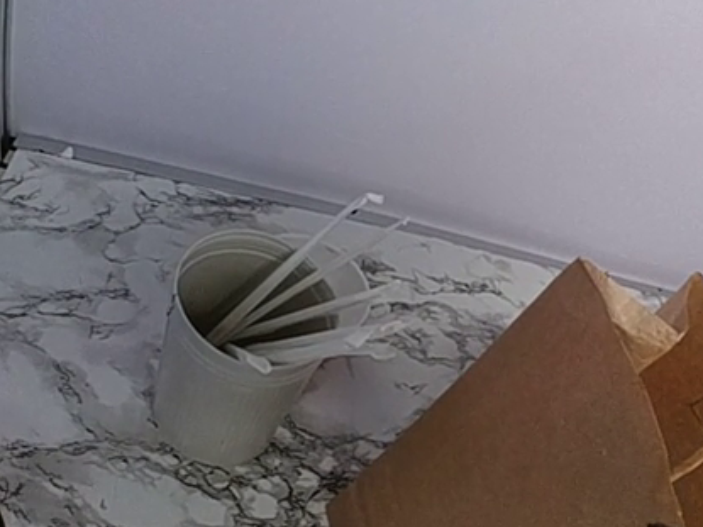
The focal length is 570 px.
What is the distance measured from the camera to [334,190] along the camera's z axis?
67.3 centimetres

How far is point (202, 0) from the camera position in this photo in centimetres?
48.7

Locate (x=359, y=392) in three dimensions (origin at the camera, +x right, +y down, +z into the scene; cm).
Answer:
(0.7, 11.7, 51.1)

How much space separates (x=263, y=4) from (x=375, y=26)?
0.109m

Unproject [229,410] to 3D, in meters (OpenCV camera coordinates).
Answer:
(-0.078, 0.093, 0.349)

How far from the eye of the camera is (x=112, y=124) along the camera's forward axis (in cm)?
57.9

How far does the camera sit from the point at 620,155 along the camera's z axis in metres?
0.647

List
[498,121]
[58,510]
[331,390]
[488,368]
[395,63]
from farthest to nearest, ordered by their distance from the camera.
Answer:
[498,121]
[395,63]
[331,390]
[58,510]
[488,368]

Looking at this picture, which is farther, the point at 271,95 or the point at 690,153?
the point at 690,153

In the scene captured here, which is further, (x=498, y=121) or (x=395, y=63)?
(x=498, y=121)

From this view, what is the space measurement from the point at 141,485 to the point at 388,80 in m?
0.439

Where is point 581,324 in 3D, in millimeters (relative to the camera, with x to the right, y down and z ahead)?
(90, 24, 212)

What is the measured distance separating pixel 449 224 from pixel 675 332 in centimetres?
51.5

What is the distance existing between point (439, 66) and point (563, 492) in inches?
17.98

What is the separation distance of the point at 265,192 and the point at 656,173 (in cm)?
49.7

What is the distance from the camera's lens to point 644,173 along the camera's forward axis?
671 millimetres

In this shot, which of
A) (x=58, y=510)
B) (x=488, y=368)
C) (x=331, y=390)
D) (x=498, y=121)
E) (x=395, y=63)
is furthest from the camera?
(x=498, y=121)

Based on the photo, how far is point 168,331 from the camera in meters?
0.343

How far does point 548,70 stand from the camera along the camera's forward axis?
1.833ft

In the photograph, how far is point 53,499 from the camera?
0.351 metres

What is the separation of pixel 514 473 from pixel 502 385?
0.041 metres

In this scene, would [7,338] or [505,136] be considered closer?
[7,338]

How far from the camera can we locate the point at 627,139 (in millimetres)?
630
